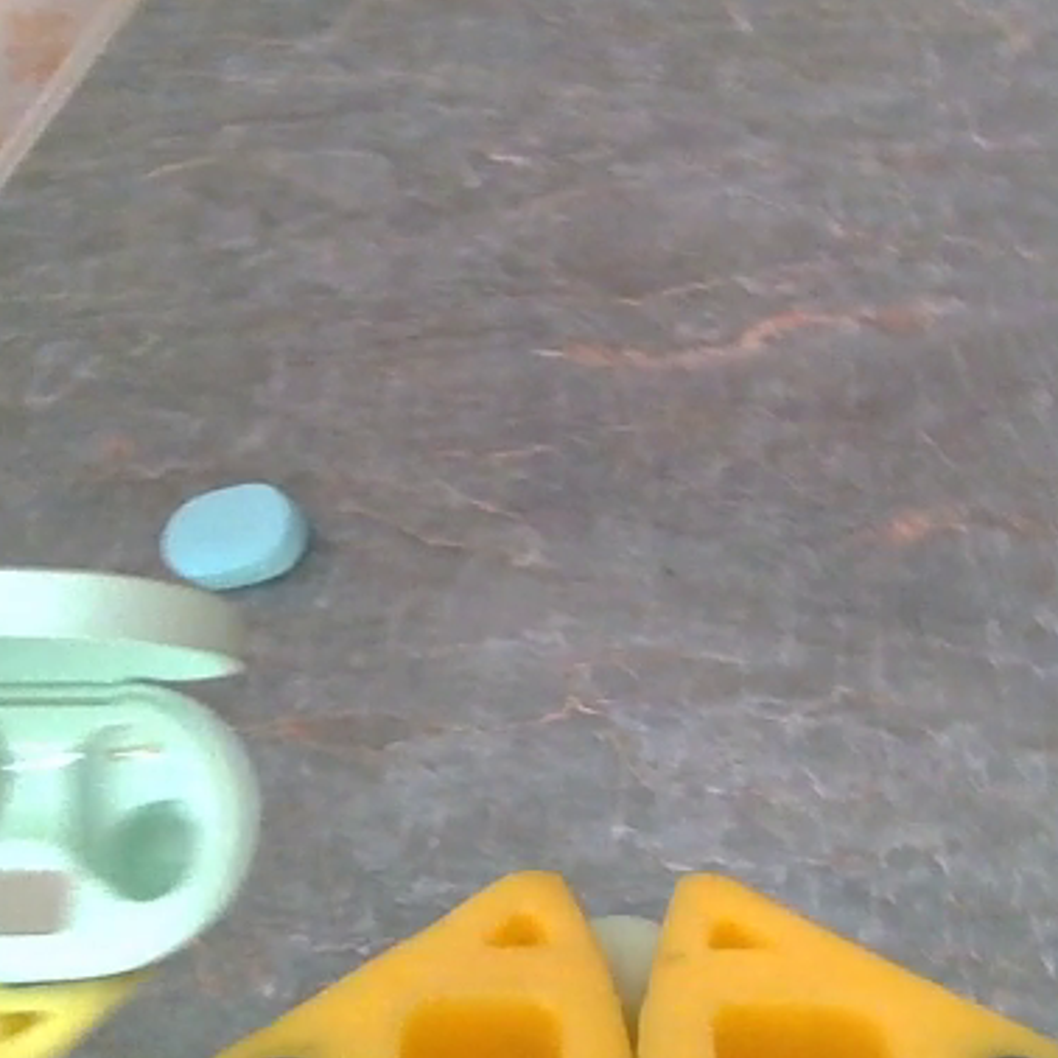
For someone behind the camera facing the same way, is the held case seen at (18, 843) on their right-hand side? no
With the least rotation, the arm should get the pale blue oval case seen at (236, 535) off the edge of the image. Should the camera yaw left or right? right
